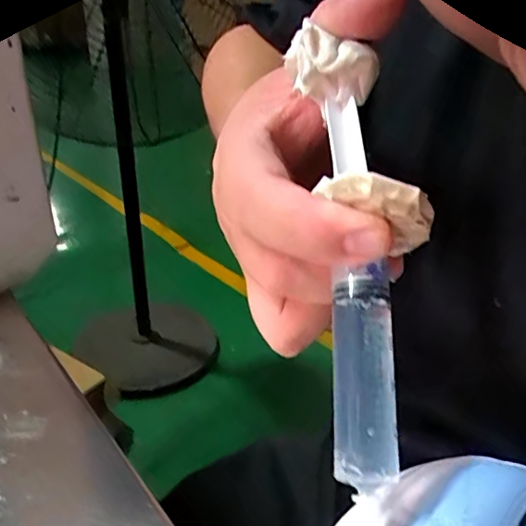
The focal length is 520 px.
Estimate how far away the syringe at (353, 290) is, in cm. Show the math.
Opposite edges: (308, 18), (365, 496)
Real span ≈ 13.6 cm
Span in pixels = √((365 - 308)² + (496 - 18)²) = 481 px
Depth = focal length × real span / span in pixels = 520 × 13.6 / 481 = 14.7 cm
